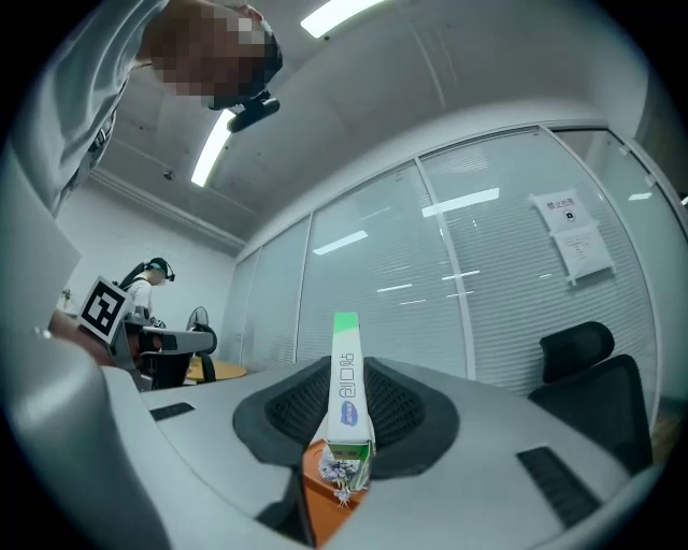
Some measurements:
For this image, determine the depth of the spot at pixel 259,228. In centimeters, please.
282.2 cm.
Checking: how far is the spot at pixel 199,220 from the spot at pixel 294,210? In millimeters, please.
2089 mm.
